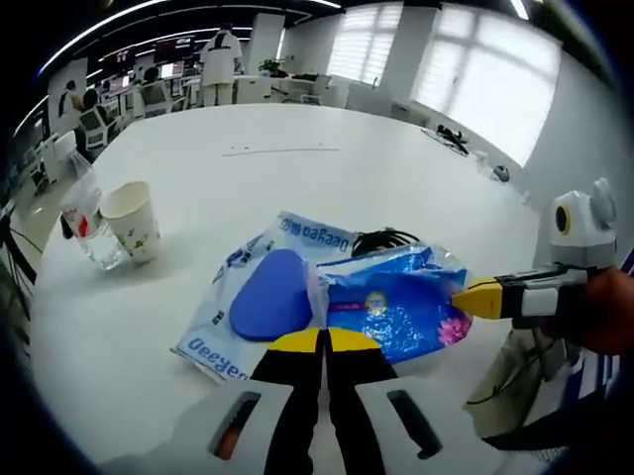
| 3D distance between the big white table at (396, 169) and point (165, 357) | 597 mm |
| distance camera to the big white table at (396, 169) | 519 mm |
| measured distance the blue tissue pack at (391, 307) to point (350, 175) | 337 mm |
| point (408, 286) camera depth | 153 mm |
| camera range to the blue tissue pack at (391, 307) | 146 mm |
